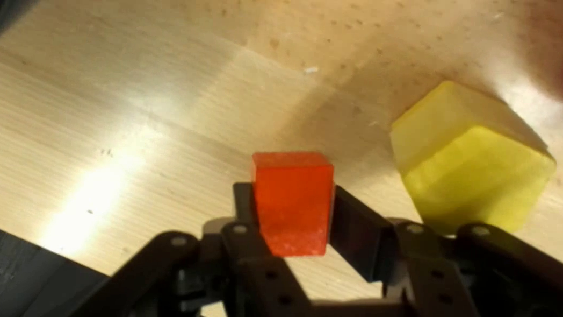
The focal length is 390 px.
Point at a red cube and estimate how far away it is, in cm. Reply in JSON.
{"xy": [294, 202], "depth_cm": 15.3}
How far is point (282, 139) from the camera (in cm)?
17.4
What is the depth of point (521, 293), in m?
0.100
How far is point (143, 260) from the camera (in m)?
0.108
